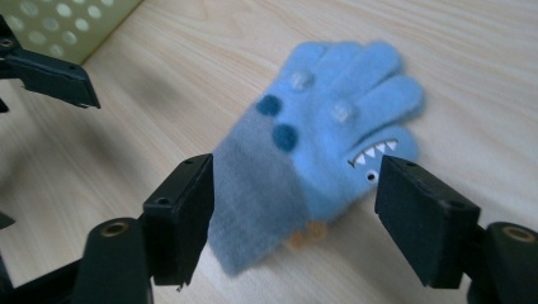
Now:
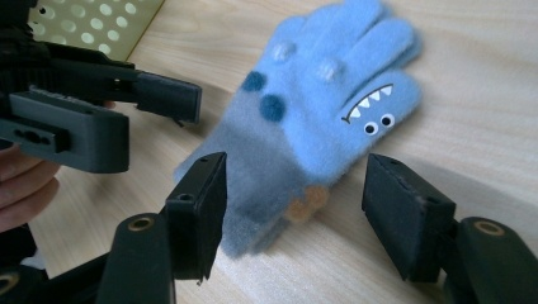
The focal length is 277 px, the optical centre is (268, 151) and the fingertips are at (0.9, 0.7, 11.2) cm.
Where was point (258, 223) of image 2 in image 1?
[259, 248]
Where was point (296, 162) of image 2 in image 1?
[302, 196]
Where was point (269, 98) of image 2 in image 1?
[285, 128]
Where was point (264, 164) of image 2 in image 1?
[270, 190]
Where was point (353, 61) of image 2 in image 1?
[366, 108]
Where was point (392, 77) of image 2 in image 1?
[398, 133]
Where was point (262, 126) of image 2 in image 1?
[271, 150]
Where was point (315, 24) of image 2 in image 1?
[334, 59]
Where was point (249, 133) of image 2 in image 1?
[257, 154]
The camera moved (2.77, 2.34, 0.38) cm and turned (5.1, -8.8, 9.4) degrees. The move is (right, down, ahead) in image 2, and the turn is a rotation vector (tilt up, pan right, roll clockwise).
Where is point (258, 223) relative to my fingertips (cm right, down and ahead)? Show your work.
In image 1: (259, 248)
Lens distortion: small
Without the rotation = (259, 248) rotated by (-5.1, 8.8, -9.4) degrees = (321, 274)
Parallax in x = 321 − 258 = 63 px
Pixels from centre = 321 − 268 = 53 px
Depth = (focal length × move right − pixels from centre × move ahead) ÷ parallax = (277 × 2.77 − 53 × 0.38) ÷ 63 = (767.29 − 20.14) ÷ 63 = 747.15 ÷ 63 = 11.9 cm
Right of the camera = (x − centre x) × depth ÷ focal length = (258 − 268) × 11.9 ÷ 277 = -0.4 cm
Down from the camera = (y − centre y) × depth ÷ focal length = (223 − 151) × 11.9 ÷ 277 = 3.1 cm
From the fingertips = (right, down, depth) − fingertips = (-0.4, 3.1, 11.9) − (0.9, 0.7, 11.2) = (-1.3, 2.4, 0.7) cm
Is that point where the fingertips would close? no
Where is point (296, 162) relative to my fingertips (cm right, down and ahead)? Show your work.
In image 1: (302, 196)
Lens distortion: small
Without the rotation = (302, 196) rotated by (-5.1, 8.8, -9.4) degrees = (357, 214)
Parallax in x = 357 − 296 = 61 px
Pixels from centre = 357 − 268 = 89 px
Depth = (focal length × move right − pixels from centre × move ahead) ÷ parallax = (277 × 2.77 − 89 × 0.38) ÷ 61 = (767.29 − 33.82) ÷ 61 = 733.47 ÷ 61 = 12.0 cm
Right of the camera = (x − centre x) × depth ÷ focal length = (296 − 268) × 12.0 ÷ 277 = 1.2 cm
Down from the camera = (y − centre y) × depth ÷ focal length = (162 − 151) × 12.0 ÷ 277 = 0.5 cm
From the fingertips = (right, down, depth) − fingertips = (1.2, 0.5, 12.0) − (0.9, 0.7, 11.2) = (0.3, -0.2, 0.8) cm
Is that point where the fingertips would close? maybe
